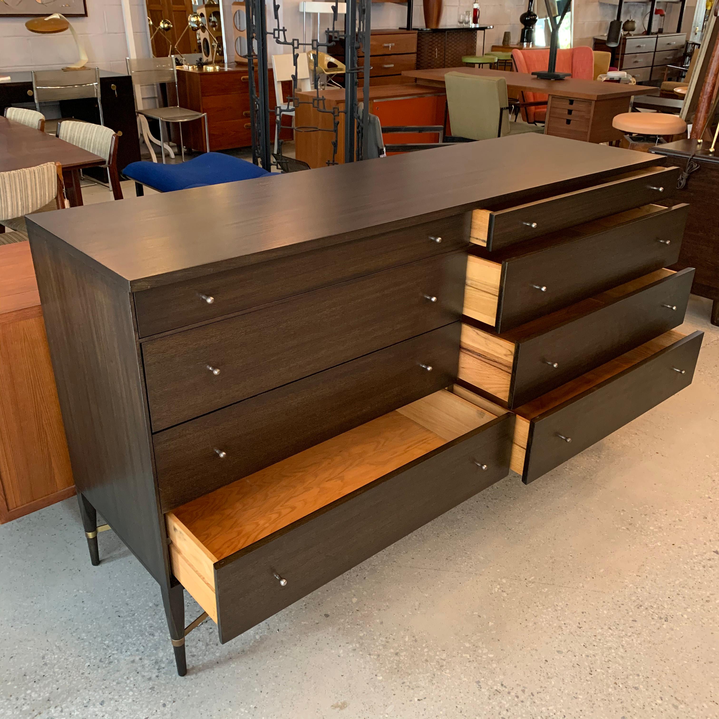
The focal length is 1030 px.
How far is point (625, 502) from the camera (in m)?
2.709
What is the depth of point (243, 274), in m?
1.892
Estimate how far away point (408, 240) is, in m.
2.143
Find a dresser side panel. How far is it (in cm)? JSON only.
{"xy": [101, 396], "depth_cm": 202.1}
